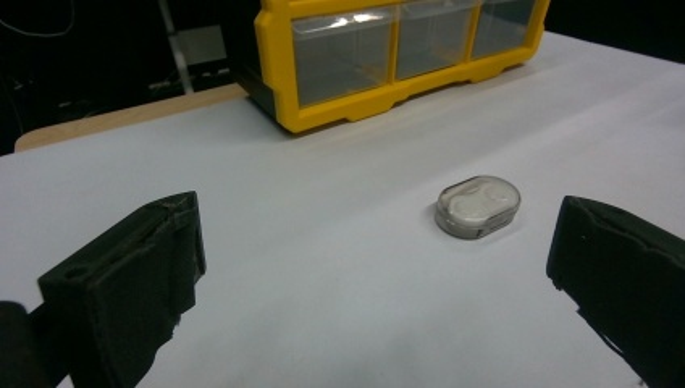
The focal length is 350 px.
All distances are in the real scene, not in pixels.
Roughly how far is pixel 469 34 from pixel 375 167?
233 millimetres

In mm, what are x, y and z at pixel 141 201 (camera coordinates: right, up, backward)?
(-159, -5, -276)

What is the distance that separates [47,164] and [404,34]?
0.364 metres

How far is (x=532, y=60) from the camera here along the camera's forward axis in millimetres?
518

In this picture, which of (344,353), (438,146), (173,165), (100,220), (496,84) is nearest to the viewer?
(344,353)

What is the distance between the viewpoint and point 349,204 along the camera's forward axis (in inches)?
10.73

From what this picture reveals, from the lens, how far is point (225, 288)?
0.699 feet

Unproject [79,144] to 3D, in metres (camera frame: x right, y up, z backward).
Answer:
(-0.257, 0.049, -0.340)

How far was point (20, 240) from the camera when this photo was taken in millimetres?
244

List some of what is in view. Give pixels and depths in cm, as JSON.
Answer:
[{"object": "cabinet", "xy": [388, 55], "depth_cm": 36.8}, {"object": "oval case", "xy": [479, 207], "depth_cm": 24.4}]

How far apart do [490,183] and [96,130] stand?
16.38 inches

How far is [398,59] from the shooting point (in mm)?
380

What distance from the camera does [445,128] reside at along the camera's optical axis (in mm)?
364

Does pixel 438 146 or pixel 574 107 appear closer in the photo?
pixel 438 146

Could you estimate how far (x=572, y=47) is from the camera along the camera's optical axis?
564 mm

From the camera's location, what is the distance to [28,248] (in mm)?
238

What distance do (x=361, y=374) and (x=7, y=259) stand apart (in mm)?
242

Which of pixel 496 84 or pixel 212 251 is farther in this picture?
pixel 496 84
